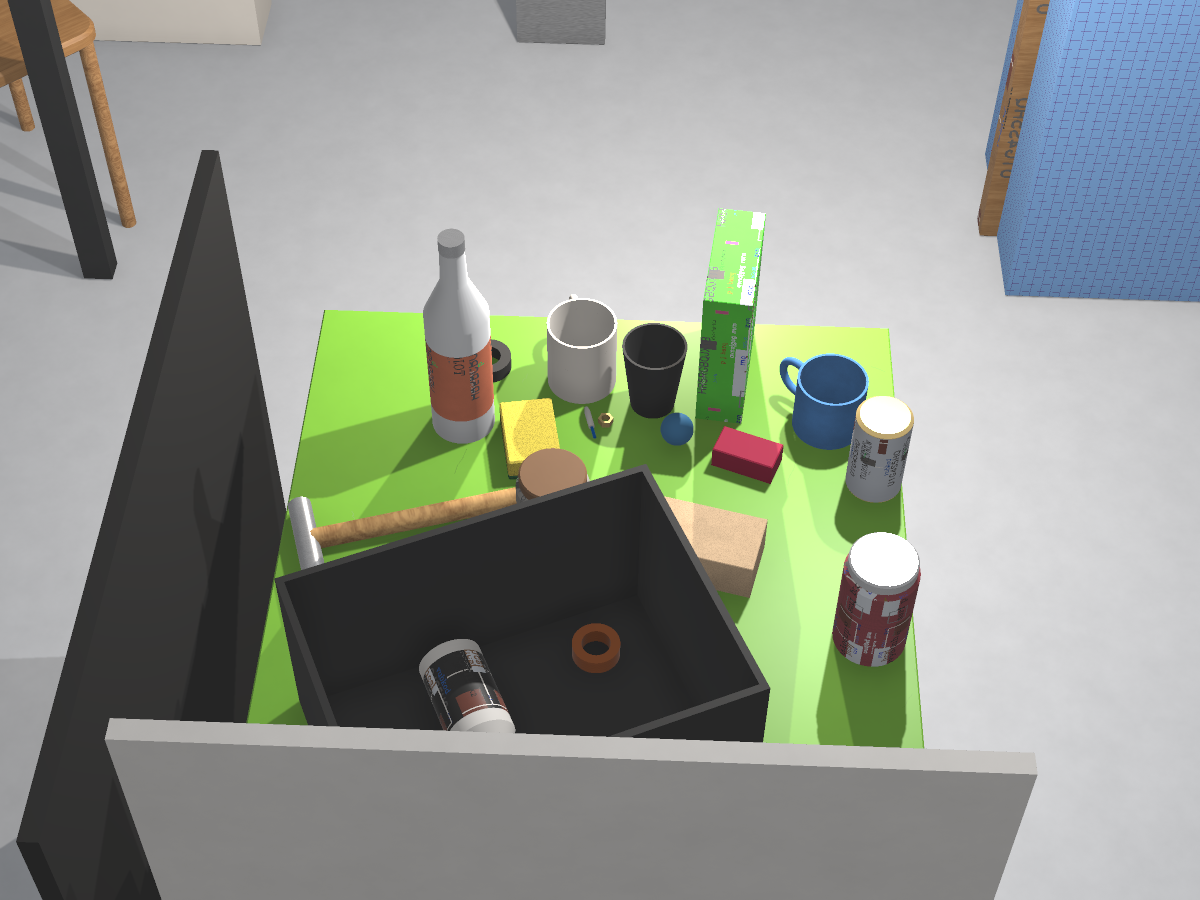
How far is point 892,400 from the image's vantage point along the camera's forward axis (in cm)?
216.8

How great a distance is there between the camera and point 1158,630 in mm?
3064

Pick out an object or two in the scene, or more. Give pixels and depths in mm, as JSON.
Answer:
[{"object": "ball", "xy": [677, 429], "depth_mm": 2253}, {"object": "bottle", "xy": [458, 348], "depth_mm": 2156}]

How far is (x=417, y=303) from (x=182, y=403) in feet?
4.75

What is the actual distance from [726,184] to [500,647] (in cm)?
186.9

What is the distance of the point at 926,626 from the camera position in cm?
306.5

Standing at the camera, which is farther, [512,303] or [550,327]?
[512,303]

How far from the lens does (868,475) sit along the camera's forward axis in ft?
7.18

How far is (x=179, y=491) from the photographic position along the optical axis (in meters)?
2.11

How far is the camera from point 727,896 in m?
1.67

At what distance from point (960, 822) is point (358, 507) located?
2.976 ft

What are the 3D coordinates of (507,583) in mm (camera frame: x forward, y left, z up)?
(2019, 99, -142)

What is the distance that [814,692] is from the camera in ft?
6.74

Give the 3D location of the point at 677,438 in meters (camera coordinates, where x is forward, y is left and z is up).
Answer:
(2.256, -0.092, 0.014)

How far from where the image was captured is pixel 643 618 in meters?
2.11

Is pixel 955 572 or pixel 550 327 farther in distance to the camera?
pixel 955 572

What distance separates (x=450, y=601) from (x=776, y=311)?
1657 mm

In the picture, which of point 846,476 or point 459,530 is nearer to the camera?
point 459,530
